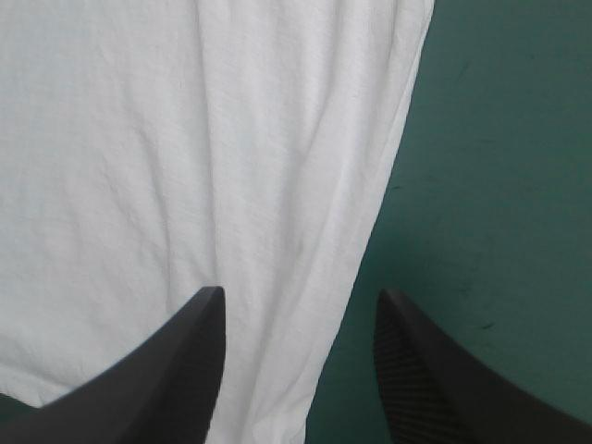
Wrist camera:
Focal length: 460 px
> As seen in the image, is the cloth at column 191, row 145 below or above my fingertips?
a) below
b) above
b
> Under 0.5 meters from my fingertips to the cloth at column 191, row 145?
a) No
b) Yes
b
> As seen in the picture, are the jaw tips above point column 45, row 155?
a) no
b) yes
a
